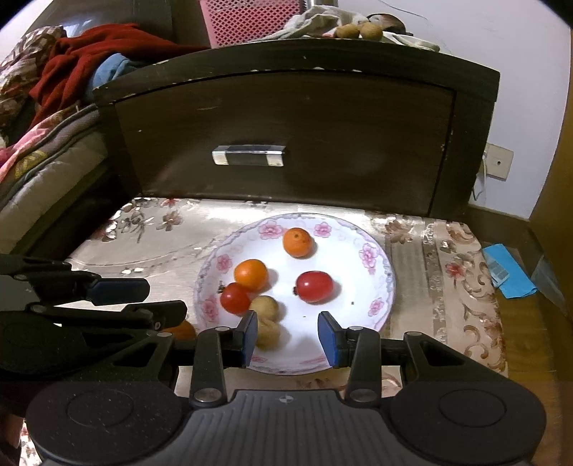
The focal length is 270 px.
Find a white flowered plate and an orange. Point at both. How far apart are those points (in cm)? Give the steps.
White flowered plate: at (347, 253), depth ≈ 27.0 cm
Orange: at (251, 274), depth ≈ 24.7 cm
Difference across the image ≈ 9.7 cm
Depth difference = 27.0 - 24.7 = 2.3 cm
Total distance = √(difference across the image² + depth difference²) = √(9.7² + 2.3²) = 10.0 cm
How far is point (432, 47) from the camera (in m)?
0.236
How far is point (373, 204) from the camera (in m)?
0.311
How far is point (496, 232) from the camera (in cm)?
64.2
